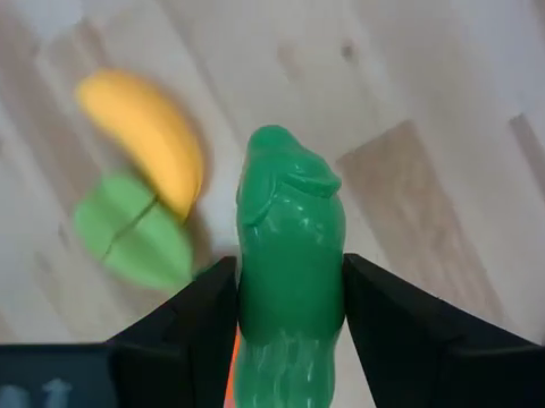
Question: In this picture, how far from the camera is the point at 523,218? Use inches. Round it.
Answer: about 8 in

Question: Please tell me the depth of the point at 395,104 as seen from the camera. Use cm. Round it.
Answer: about 21 cm

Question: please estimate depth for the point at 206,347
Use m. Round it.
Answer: about 0.07 m

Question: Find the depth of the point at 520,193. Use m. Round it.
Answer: about 0.21 m

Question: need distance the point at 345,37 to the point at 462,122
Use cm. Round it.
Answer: about 8 cm

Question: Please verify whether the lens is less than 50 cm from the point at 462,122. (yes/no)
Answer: yes

